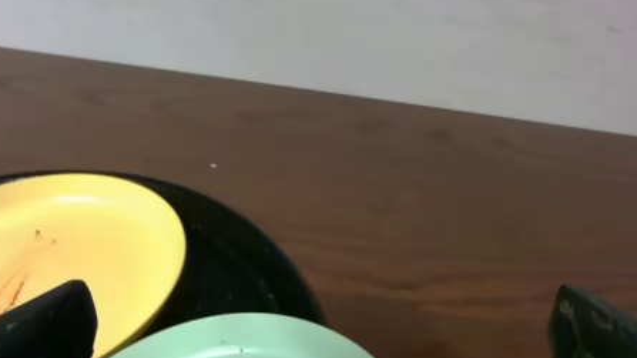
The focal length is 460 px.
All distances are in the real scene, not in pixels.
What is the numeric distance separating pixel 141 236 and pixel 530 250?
31.1cm

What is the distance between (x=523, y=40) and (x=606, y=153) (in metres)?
0.170

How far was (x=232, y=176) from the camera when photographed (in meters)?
0.431

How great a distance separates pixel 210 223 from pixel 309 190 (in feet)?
0.343

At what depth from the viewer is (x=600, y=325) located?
0.261 feet

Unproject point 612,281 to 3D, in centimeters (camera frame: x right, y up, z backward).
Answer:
(23.1, -8.1, -36.7)

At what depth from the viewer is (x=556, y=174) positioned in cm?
50.5

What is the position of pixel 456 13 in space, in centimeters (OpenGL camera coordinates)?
(16.6, 19.9, -54.6)

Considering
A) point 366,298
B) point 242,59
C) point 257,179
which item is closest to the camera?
point 366,298

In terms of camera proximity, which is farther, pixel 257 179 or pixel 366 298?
pixel 257 179

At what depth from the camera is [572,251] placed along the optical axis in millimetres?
395

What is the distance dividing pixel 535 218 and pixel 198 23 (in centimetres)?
44.5

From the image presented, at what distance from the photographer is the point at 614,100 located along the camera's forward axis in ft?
1.938

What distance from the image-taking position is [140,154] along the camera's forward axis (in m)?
0.444

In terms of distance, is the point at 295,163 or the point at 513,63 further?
the point at 513,63

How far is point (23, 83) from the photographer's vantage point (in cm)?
54.1

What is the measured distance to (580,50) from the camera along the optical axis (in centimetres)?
56.0
